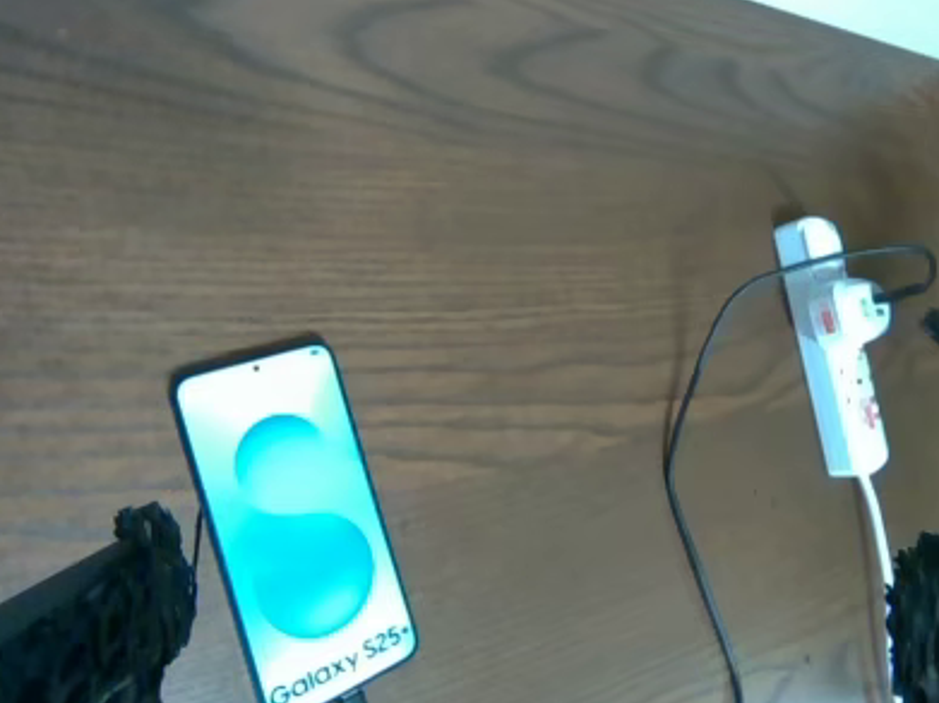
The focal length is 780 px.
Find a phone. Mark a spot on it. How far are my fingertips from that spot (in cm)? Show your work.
Where the fingertips would meet: at (538, 583), depth ≈ 9.5 cm
Phone: at (260, 401), depth ≈ 35.2 cm
Forward = object depth − fingertip depth = 35.2 − 9.5 = 25.7 cm
Right of the fingertips ≈ -12.8 cm
Down from the fingertips ≈ 0.9 cm
Total distance = √(forward² + right² + down²) = √(25.7² + (-12.8)² + 0.9²) = 28.7 cm
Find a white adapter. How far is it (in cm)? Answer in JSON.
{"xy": [841, 317], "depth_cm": 57.3}
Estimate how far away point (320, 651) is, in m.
0.345
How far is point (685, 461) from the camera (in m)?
0.518
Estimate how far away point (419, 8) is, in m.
0.463
